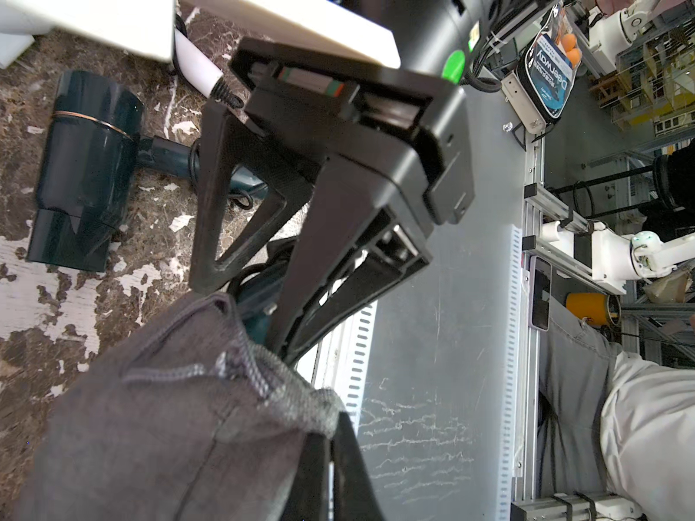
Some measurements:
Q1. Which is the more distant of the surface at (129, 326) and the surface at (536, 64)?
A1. Comparing how far the surface at (129, 326) and the surface at (536, 64) are from the camera, the farther is the surface at (536, 64).

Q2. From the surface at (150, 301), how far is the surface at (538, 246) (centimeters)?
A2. Measured in 3D, the distance from the surface at (150, 301) to the surface at (538, 246) is 75.0 cm.

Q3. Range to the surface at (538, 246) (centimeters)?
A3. The depth of the surface at (538, 246) is 68.6 cm.

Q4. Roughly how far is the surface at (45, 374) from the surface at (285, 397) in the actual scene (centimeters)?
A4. The distance from the surface at (45, 374) to the surface at (285, 397) is 31.0 cm.

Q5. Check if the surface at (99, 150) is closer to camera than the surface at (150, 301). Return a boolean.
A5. true

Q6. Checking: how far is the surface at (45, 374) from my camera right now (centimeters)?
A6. The surface at (45, 374) is at a depth of 24.7 cm.

